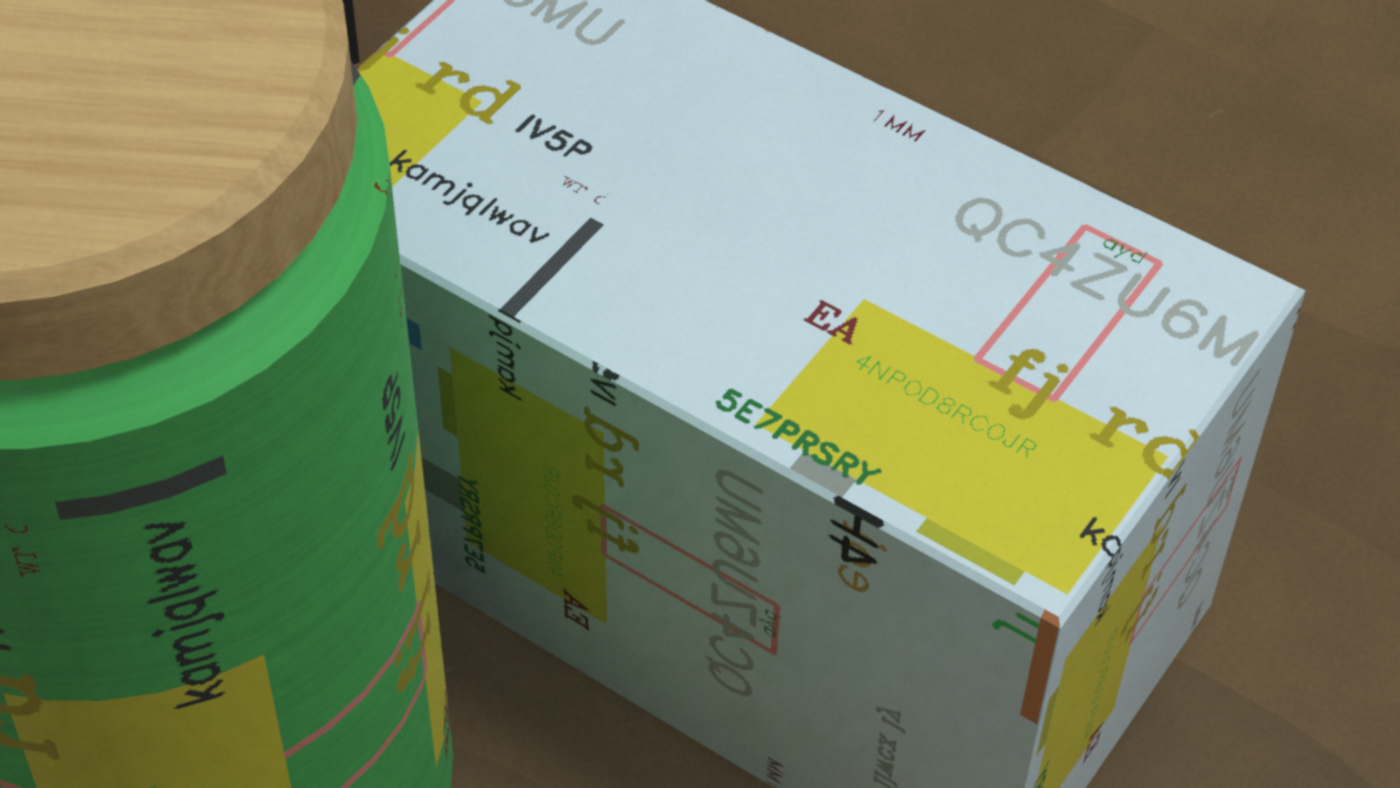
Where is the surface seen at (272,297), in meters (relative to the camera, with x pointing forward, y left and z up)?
(0.257, 0.042, 0.010)

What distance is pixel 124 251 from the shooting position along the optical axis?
0.785 ft

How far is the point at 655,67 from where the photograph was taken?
358 millimetres

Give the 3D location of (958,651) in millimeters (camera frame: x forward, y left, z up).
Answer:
(318, -32, -31)

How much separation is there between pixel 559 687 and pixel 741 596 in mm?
51

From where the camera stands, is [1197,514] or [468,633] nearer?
[1197,514]

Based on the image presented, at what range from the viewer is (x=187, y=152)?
247mm

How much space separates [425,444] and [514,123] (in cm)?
4.7

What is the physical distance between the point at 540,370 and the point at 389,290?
0.186 ft

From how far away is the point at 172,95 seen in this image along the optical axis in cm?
25.2

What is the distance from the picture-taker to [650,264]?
0.335 metres

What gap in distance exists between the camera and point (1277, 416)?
41.5 cm

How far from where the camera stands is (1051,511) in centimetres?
31.1

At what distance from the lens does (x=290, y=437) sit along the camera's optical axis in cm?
26.7

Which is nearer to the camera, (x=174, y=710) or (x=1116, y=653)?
(x=174, y=710)

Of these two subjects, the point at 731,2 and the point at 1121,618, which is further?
the point at 731,2

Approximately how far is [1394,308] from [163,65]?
0.800ft
